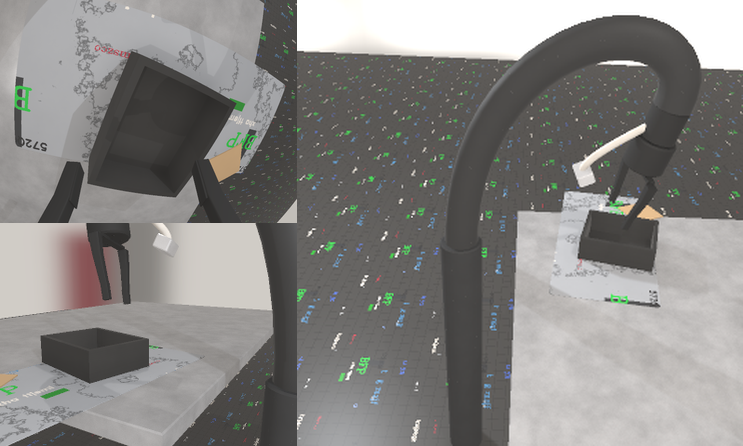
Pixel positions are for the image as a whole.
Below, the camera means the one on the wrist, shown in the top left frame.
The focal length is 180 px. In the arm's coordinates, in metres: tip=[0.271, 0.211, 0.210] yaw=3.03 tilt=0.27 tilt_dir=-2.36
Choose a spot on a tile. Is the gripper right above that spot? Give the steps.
Tile: at (227, 162)
Going straight down, the gripper lands at: (121, 107)
Error right in the picture ≈ 0.195 m
Error up in the picture ≈ -0.133 m
Picture right, in the arm's axes = (cos(yaw), sin(yaw)) = (cos(3.03), sin(3.03)) = (-0.994, 0.111)
Picture up, in the arm's axes = (-sin(yaw), cos(yaw)) = (-0.111, -0.994)
Move = error right × picture right + error up × picture up = 0.195 × (-0.994, 0.111) + (-0.133) × (-0.111, -0.994) = (-0.179, 0.154) m
Goal = tip + move = (0.271, 0.211) + (-0.179, 0.154) = (0.092, 0.365) m
Length of the move = √((-0.179)² + 0.154²) = 0.236 m
Lined up (within 0.02 m)? 0.236 ≥ 0.02, so no
